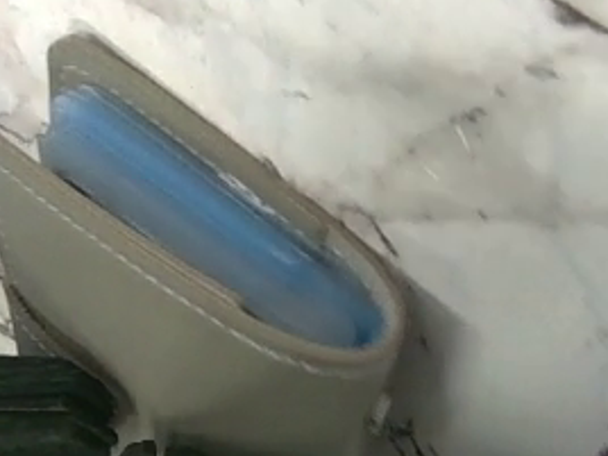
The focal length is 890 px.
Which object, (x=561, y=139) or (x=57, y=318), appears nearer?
(x=561, y=139)

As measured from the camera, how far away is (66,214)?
0.412ft

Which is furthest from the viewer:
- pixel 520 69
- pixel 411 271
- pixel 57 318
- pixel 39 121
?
pixel 39 121

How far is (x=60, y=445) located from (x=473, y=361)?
66mm

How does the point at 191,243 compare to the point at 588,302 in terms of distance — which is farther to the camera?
the point at 191,243

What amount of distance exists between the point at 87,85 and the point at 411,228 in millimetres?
61

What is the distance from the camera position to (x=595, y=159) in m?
0.092

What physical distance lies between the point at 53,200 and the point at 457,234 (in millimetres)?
57

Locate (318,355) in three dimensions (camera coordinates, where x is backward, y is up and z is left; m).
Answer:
(-0.109, -0.016, -0.002)

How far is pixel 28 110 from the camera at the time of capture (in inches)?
6.75

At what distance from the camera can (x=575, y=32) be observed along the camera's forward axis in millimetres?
89

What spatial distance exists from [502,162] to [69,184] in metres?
0.063

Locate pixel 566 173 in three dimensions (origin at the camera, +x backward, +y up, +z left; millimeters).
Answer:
(-95, 5, -26)

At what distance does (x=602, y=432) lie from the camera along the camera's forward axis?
105mm

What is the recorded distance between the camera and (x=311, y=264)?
118mm

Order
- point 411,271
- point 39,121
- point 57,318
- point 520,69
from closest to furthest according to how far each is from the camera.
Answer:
point 520,69 → point 411,271 → point 57,318 → point 39,121

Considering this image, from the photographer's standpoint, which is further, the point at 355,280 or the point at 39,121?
the point at 39,121

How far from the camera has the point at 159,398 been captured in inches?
5.26

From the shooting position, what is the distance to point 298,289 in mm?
117

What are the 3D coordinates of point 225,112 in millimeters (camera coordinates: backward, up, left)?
(-129, 16, 11)

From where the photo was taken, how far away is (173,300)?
117 mm

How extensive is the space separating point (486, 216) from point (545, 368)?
0.020m

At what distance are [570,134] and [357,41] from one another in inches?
1.08
